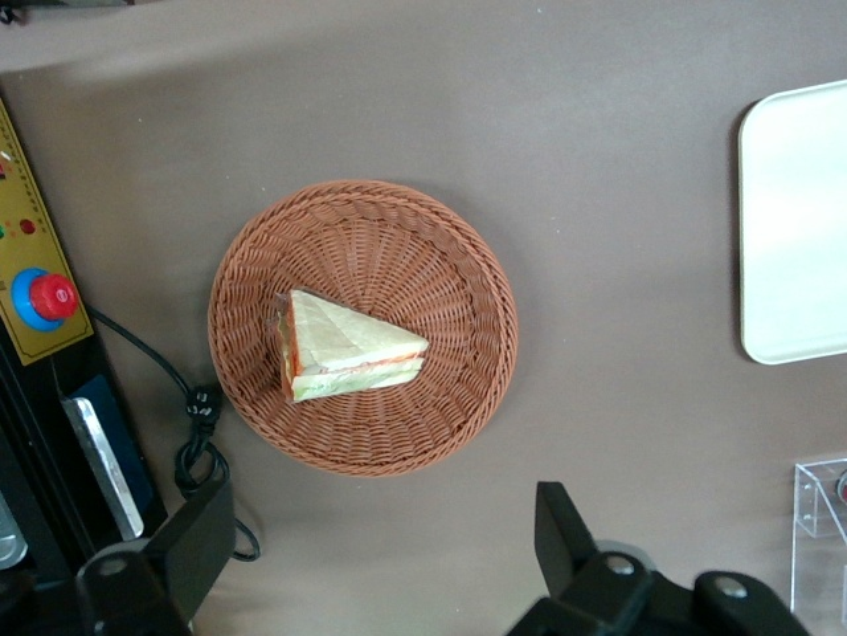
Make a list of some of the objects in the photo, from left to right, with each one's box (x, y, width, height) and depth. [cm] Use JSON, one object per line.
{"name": "black yellow control box", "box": [0, 102, 93, 262], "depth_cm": 45.5}
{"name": "brown wicker basket", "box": [209, 182, 308, 294], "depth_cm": 50.2}
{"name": "wrapped sandwich", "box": [278, 289, 151, 112], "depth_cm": 44.0}
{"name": "white tray", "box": [738, 81, 109, 283], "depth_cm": 47.6}
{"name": "clear acrylic box", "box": [790, 458, 57, 178], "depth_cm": 60.3}

